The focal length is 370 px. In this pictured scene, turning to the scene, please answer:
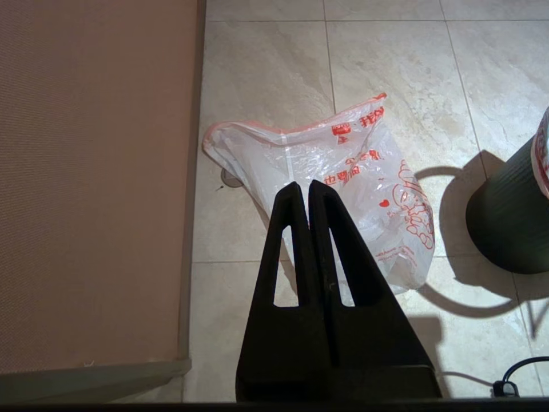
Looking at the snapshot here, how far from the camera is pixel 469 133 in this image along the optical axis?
0.85 meters

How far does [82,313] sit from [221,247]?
0.40m

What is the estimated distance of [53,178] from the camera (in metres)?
0.27

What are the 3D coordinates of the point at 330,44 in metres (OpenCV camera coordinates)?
(0.141, -0.406, 0.943)

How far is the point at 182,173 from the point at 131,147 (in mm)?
232

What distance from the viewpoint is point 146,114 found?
471 mm

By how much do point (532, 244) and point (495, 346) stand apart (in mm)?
204

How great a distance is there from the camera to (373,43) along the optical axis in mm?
952

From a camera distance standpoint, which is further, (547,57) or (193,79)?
(547,57)

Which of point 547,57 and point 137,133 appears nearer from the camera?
point 137,133

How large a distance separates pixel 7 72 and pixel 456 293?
725 mm

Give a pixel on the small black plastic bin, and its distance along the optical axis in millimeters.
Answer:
(512, 223), 601 millimeters

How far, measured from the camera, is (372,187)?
0.65 metres

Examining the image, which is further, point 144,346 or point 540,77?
point 540,77

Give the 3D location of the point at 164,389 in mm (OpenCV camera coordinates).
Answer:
(-184, 308, 620)

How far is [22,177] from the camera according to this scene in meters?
0.24

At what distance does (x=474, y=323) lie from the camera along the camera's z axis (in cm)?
67.2

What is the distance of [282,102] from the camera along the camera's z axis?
859mm
